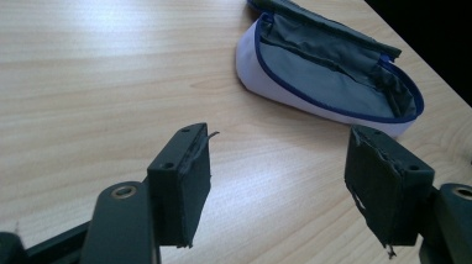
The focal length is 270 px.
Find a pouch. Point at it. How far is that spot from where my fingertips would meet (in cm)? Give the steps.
Where the fingertips would meet: at (273, 136), depth ≈ 10.8 cm
Pouch: at (316, 67), depth ≈ 33.9 cm
Forward = object depth - fingertip depth = 33.9 - 10.8 = 23.1 cm
Right of the fingertips ≈ 6.5 cm
Down from the fingertips ≈ -9.8 cm
Distance = sqrt(forward^2 + right^2 + down^2) = sqrt(23.1^2 + 6.5^2 + (-9.8)^2) = 25.9 cm
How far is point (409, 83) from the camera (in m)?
0.339
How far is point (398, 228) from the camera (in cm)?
7.9
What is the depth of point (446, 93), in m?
0.474
